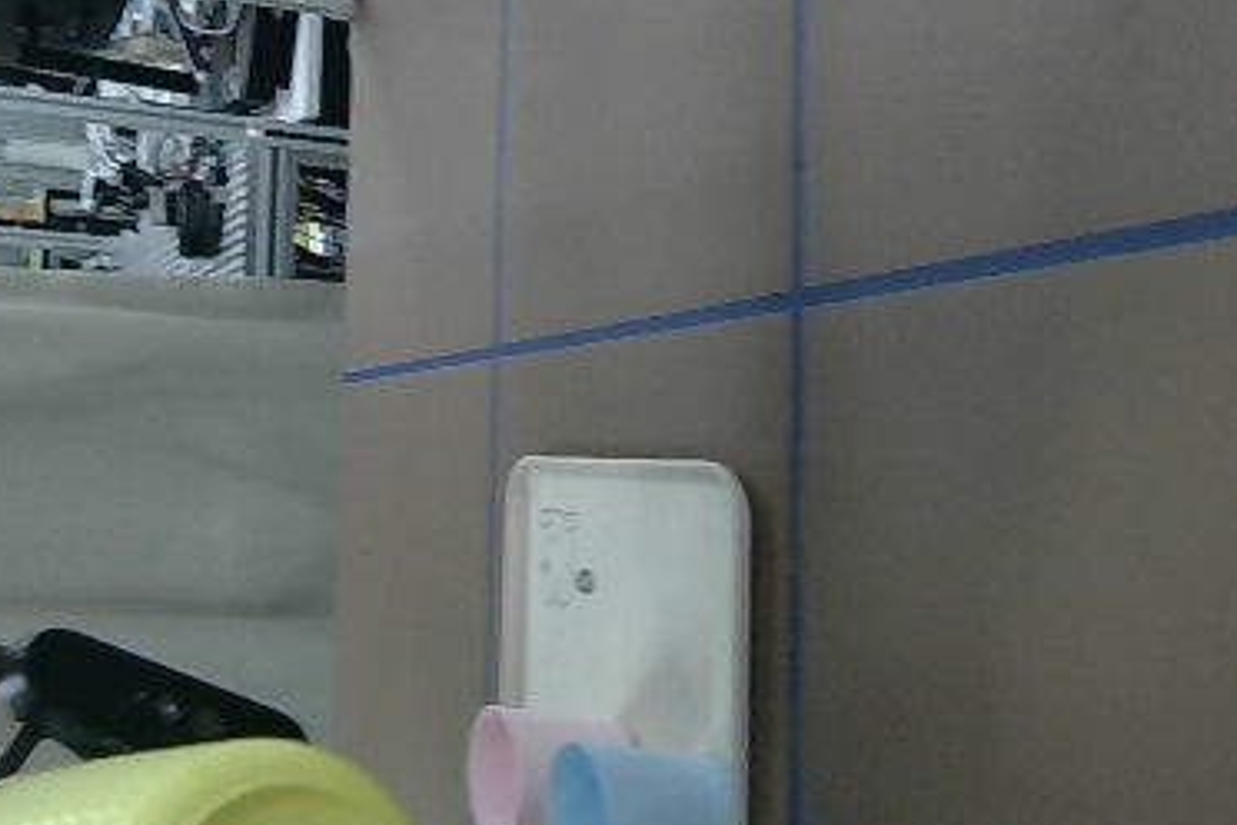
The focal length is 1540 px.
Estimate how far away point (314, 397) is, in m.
2.120
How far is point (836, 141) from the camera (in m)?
0.759
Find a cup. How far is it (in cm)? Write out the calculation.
Pixel: (643, 816)
Endpoints: (550, 820), (736, 820)
Apparent size = 736 − 550 = 186 px
Actual size ≈ 9.7 cm
Depth = focal length × actual size / apparent size = 1540 × 9.7 / 186 = 80.3 cm
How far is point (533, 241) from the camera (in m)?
1.105
